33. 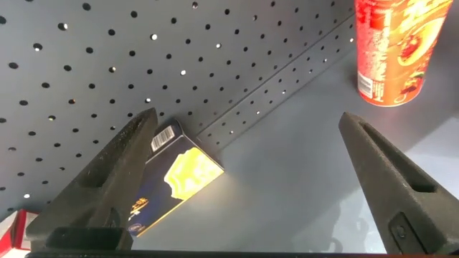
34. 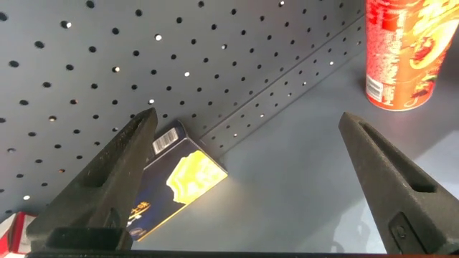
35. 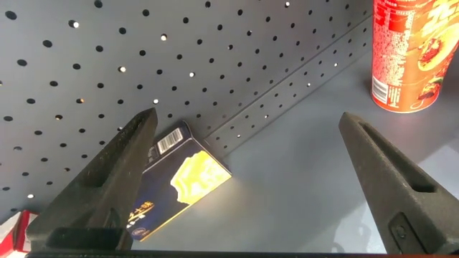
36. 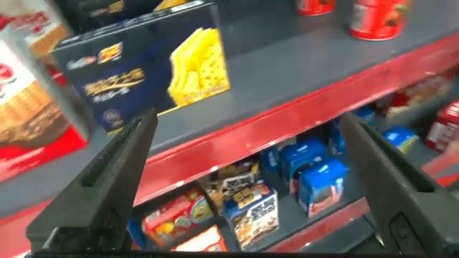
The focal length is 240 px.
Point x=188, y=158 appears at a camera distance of 25.4 cm.
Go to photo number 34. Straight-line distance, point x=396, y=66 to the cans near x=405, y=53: 1.5 cm.
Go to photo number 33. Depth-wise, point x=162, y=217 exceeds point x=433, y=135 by 9.6 cm.
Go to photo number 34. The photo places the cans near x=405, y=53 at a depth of 22.2 cm.
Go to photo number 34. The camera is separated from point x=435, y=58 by 22.8 cm.
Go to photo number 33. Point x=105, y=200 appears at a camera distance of 7.6 cm.
